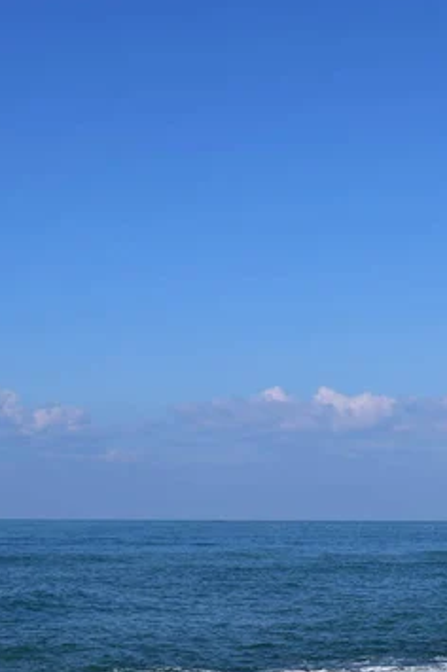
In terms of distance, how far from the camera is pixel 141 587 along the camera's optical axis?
48982 mm

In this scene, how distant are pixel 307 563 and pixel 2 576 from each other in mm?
23684

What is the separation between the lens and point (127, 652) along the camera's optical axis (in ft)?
95.7

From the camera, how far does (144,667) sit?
2687 cm

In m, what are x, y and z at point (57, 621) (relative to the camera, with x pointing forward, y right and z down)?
(35.58, -5.97, 10.33)

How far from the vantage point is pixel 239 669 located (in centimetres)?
2700

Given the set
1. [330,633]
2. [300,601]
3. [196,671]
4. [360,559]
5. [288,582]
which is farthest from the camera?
[360,559]

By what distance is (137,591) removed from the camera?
47031 millimetres

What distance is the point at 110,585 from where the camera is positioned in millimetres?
49880

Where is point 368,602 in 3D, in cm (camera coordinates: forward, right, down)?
(4280, 630, 1165)

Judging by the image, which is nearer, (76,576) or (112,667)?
(112,667)

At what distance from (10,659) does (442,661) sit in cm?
1245

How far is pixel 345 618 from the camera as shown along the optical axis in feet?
124

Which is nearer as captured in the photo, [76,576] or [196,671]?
[196,671]

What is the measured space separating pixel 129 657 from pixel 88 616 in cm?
961

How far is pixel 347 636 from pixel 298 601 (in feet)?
32.0

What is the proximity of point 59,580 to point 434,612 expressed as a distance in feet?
70.3

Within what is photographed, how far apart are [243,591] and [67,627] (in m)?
14.4

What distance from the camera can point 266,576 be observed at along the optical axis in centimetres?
5663

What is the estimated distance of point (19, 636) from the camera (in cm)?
3147

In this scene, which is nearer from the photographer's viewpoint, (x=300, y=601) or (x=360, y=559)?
(x=300, y=601)

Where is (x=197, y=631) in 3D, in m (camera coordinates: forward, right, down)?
(33.43, -0.87, 10.06)

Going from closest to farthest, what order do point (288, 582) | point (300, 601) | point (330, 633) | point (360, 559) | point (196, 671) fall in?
point (196, 671) → point (330, 633) → point (300, 601) → point (288, 582) → point (360, 559)
